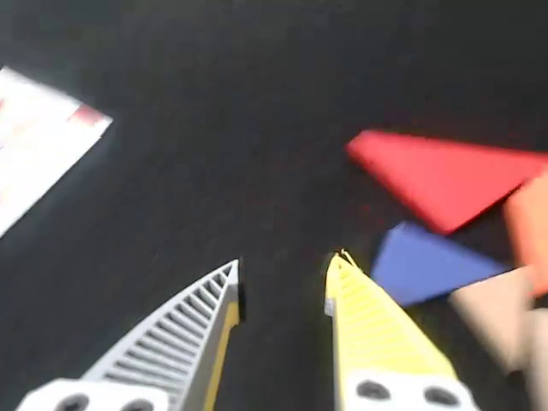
1. How much farther away does point <505, 387> sit than point <165, 342>?
around 6.4 centimetres
2. how far away is point <44, 209> from the camera in this shot
around 19.8 centimetres
3. Depth estimate for point <74, 287>, please.
around 17.8 centimetres
4. Which object lies further away from the lens, point <409, 352> or point <167, 256>?
point <167, 256>
5. Estimate the camera's range to point <17, 174>.
around 20.7 centimetres
